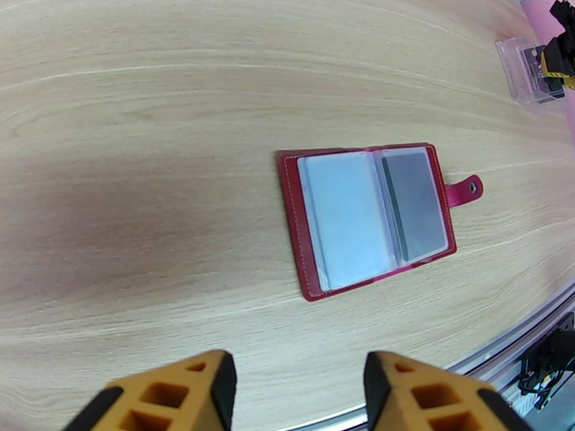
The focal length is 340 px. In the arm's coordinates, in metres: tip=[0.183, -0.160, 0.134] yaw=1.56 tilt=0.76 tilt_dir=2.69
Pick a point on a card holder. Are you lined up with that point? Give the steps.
Card holder: at (371, 219)
Going straight down, the gripper lands at: (222, 311)
Offset right in the picture ≈ 0.107 m
Offset up in the picture ≈ 0.065 m
Picture right, in the arm's axes = (cos(yaw), sin(yaw)) = (cos(1.56), sin(1.56)) = (0.011, 1.000)
Picture up, in the arm's axes = (-sin(yaw), cos(yaw)) = (-1.000, 0.011)
Move = offset right · picture right + offset up · picture up = 0.107 · (0.011, 1.000) + 0.065 · (-1.000, 0.011) = (-0.064, 0.108) m
New position = tip + move = (0.183, -0.160) + (-0.064, 0.108) = (0.119, -0.052) m
Distance to move = √((-0.064)² + 0.108²) = 0.126 m
Lined up (within 0.02 m)? 0.126 ≥ 0.02, so no
